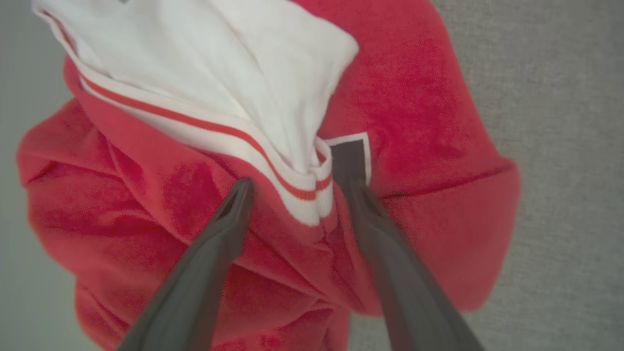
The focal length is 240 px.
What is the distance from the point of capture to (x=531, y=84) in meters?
0.104

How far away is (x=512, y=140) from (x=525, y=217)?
0.037 m

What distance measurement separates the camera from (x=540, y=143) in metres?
0.104

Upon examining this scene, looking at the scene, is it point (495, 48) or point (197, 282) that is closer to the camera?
point (197, 282)

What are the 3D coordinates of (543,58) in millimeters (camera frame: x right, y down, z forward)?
(107, -50, 103)

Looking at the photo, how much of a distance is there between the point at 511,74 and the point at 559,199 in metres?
0.062

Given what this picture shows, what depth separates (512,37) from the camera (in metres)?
0.105

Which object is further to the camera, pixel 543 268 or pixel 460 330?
pixel 543 268

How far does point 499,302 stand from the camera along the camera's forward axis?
0.110 metres

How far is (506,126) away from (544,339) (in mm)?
107

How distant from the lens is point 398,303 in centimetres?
5.9

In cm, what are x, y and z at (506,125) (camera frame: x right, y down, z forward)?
(9.0, -1.9, 10.6)

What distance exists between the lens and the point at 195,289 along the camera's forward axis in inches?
2.38

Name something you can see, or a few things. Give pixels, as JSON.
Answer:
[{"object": "garment", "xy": [414, 97]}, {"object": "white sleeve", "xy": [220, 64]}]

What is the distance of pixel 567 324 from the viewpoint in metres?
0.106

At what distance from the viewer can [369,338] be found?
123 mm

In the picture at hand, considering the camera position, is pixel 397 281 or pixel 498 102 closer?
pixel 397 281

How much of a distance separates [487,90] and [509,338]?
12.2 cm
